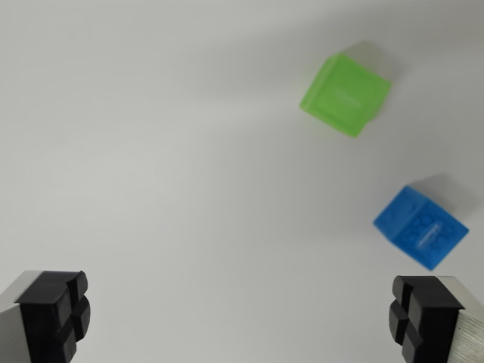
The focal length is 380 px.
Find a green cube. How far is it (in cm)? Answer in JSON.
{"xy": [345, 95], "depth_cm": 34.1}
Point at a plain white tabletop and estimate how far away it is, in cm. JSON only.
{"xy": [166, 165], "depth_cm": 40.9}
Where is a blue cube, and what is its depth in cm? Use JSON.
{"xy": [421, 227], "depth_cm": 36.6}
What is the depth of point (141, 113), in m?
0.398
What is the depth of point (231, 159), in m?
0.405
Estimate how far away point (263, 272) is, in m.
0.431
